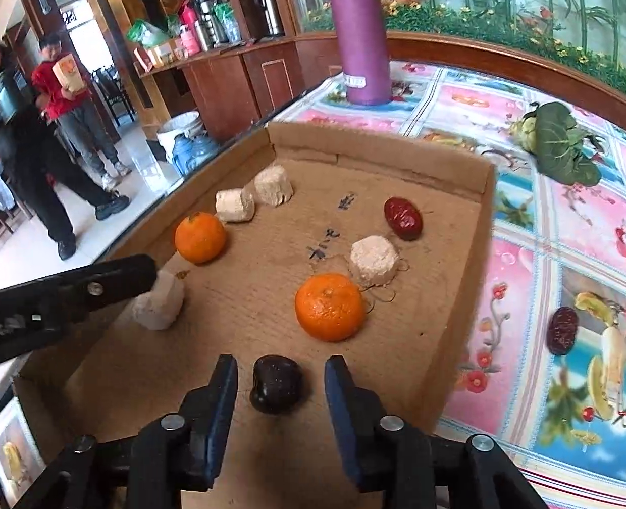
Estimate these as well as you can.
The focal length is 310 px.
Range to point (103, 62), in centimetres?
~286.1 centimetres
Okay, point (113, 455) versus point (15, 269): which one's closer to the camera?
point (113, 455)
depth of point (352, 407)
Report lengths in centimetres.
~8.3 centimetres
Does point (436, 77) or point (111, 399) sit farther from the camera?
point (436, 77)
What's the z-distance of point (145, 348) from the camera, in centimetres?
~16.6 centimetres
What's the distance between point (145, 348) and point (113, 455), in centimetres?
~12.5 centimetres
